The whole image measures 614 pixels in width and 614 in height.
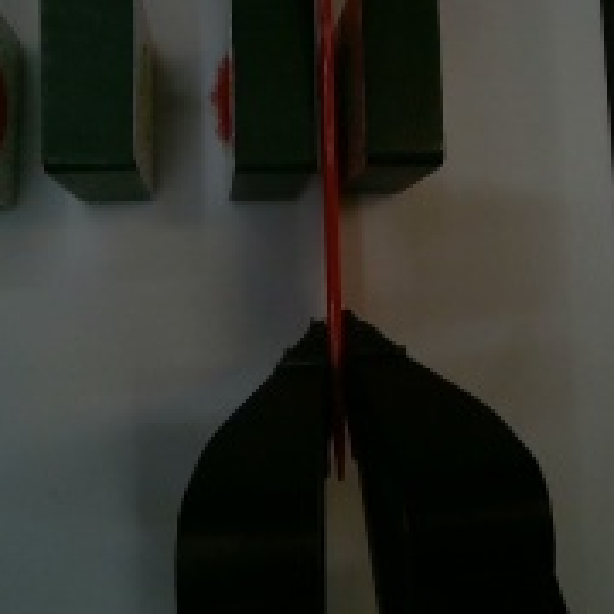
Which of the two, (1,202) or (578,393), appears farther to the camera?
(578,393)

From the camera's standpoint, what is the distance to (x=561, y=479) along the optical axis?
16.4 cm

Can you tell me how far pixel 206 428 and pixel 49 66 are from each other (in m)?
0.081

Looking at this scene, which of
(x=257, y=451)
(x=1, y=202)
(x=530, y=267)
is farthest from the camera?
(x=530, y=267)

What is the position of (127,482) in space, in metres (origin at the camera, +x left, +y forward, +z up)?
(0.049, 0.149, -0.036)

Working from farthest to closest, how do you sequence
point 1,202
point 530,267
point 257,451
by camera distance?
point 530,267
point 1,202
point 257,451

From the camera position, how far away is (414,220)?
0.161m

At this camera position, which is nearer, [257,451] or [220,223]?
[257,451]

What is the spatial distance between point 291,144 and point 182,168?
5.1 cm

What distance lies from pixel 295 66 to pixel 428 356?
0.079 meters

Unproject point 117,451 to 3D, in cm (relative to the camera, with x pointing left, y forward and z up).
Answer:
(5.2, 14.9, -3.0)

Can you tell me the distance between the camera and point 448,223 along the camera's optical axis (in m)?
0.162

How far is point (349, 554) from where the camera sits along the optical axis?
156mm

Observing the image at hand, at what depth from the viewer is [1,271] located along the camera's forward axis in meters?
0.147

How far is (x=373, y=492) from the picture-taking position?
11.4cm

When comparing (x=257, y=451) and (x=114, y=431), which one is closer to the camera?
(x=257, y=451)

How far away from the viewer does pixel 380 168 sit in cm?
12.4

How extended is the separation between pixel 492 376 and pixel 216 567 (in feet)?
0.376

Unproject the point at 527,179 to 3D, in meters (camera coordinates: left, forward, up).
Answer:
(-0.071, 0.166, 0.031)

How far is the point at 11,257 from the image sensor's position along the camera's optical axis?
14.8cm

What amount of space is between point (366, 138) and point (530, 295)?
78mm

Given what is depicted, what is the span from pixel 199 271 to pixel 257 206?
0.022m

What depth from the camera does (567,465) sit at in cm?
16.5
